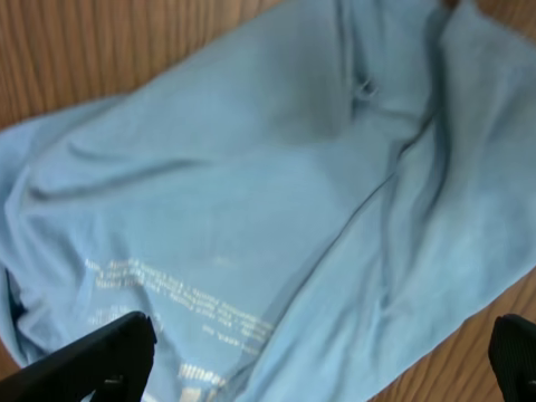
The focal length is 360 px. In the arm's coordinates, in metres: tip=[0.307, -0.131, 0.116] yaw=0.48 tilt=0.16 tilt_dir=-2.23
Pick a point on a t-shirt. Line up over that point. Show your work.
T-shirt: pixel (304, 200)
Where the gripper would land: (355, 157)
Offset right in the picture ≈ -0.030 m
Offset up in the picture ≈ -0.030 m
Picture right, in the arm's axes = (cos(yaw), sin(yaw)) = (cos(0.48), sin(0.48)) = (0.887, 0.462)
Picture up, in the arm's axes = (-sin(yaw), cos(yaw)) = (-0.462, 0.887)
Move = offset right × picture right + offset up × picture up = -0.030 × (0.887, 0.462) + (-0.030) × (-0.462, 0.887) = (-0.013, -0.040) m
New position = tip + move = (0.307, -0.131) + (-0.013, -0.040) = (0.294, -0.171) m
Distance to move = √((-0.013)² + (-0.040)²) = 0.042 m
Already lined up (within 0.02 m)? 0.042 ≥ 0.02, so no
